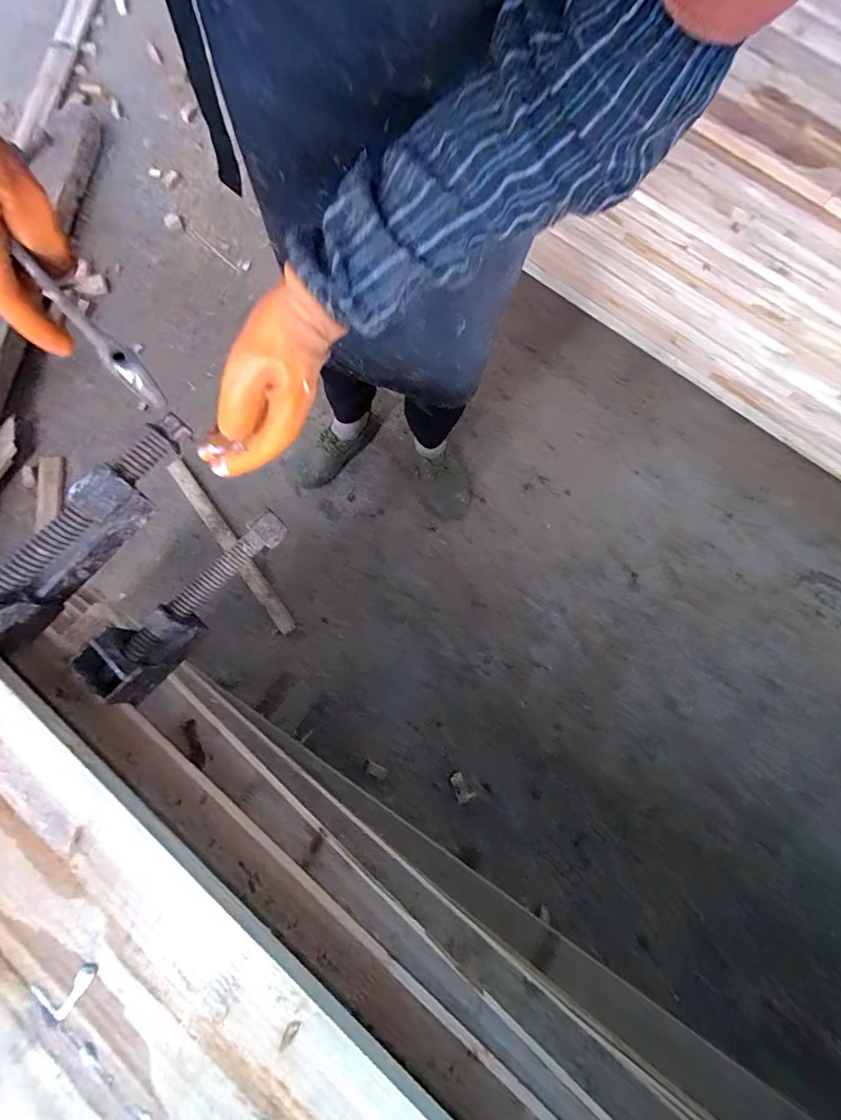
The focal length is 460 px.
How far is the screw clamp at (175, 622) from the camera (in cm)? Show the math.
Endpoints: (94, 693), (273, 515)
True span: about 22.6 cm
Apparent span = sqrt((273 - 94)^2 + (693 - 515)^2) = 252 px
Distance from the camera = focal length * true span / apparent span = 460 * 22.6 / 252 = 41.3 cm
